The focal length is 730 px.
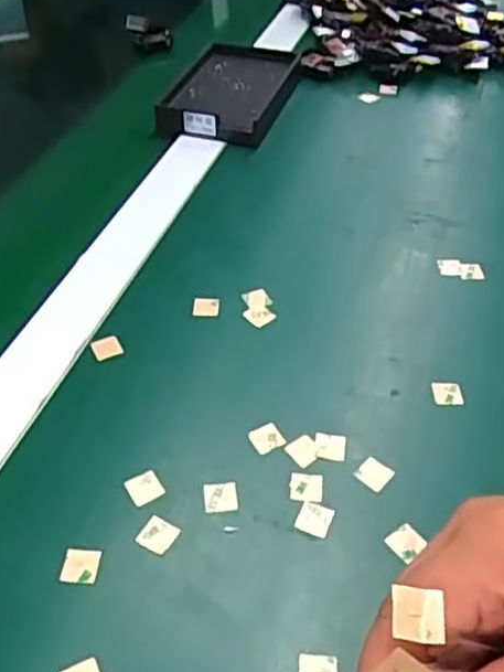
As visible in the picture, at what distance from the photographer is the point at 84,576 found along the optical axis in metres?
0.33

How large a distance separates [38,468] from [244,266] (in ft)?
0.61

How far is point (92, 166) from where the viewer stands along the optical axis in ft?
2.28

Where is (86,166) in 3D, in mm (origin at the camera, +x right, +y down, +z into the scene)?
(-159, -163, 695)

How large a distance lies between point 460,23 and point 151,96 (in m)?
0.31

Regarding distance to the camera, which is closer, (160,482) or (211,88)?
(160,482)

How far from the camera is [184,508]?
0.35 meters

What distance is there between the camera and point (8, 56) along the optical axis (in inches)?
56.89

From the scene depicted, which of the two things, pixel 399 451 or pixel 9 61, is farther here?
pixel 9 61

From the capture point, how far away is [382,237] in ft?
1.67

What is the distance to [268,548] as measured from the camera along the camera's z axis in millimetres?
336

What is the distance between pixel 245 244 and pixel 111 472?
0.19 m

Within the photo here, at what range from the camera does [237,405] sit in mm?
392

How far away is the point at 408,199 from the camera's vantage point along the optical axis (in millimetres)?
542

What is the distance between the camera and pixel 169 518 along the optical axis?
1.135 ft

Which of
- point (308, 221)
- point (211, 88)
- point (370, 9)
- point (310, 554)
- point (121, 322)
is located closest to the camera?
point (310, 554)

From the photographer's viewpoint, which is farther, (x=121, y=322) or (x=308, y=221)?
(x=308, y=221)

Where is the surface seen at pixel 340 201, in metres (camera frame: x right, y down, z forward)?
(0.066, -0.100, 0.538)

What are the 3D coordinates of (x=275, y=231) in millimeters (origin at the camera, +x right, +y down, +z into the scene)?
(16, -73, 501)

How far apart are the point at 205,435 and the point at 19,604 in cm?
11.7

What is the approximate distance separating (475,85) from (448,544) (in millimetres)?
549

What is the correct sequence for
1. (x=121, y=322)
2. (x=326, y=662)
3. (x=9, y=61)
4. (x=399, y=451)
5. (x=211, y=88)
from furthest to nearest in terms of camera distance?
1. (x=9, y=61)
2. (x=211, y=88)
3. (x=121, y=322)
4. (x=399, y=451)
5. (x=326, y=662)

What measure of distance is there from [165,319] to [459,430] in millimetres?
182
